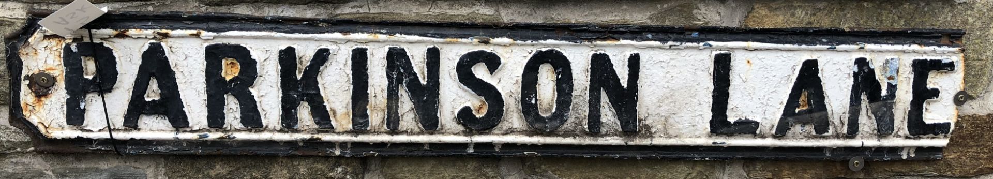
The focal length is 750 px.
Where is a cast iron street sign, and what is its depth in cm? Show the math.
Position in the image: (480, 89)
Opposite edges: (14, 83), (959, 89)
Span in pixels = sqrt((959 - 14)^2 + (89 - 83)^2) = 945 px
True span ≈ 114.2 cm
Distance = focal length * true span / span in pixels = 750 * 114.2 / 945 = 90.6 cm
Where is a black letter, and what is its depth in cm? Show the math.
Position in the image: (165, 87)
Opposite edges: (152, 43), (158, 115)
Span in pixels = sqrt((158 - 152)^2 + (115 - 43)^2) = 72 px
True span ≈ 8.5 cm
Distance = focal length * true span / span in pixels = 750 * 8.5 / 72 = 88.5 cm
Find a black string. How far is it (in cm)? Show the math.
Position in the image: (101, 91)
Opposite edges: (88, 29), (117, 154)
Span in pixels = sqrt((117 - 88)^2 + (154 - 29)^2) = 128 px
True span ≈ 15.1 cm
Distance = focal length * true span / span in pixels = 750 * 15.1 / 128 = 88.5 cm
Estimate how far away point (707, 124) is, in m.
0.929
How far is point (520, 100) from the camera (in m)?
0.909
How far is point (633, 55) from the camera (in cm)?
90.1
